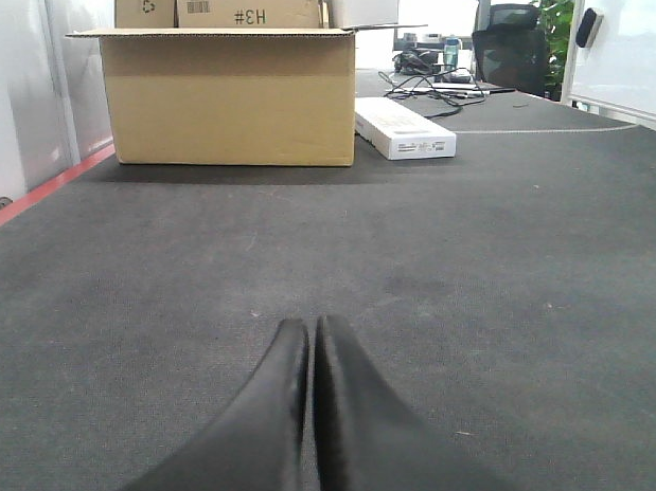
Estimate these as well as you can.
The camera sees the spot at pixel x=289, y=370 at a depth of 9 centimeters.
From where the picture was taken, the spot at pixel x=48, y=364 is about 41 centimeters away.
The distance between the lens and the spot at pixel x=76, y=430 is 35 centimeters.
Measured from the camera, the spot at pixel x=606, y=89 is 150 centimeters away.
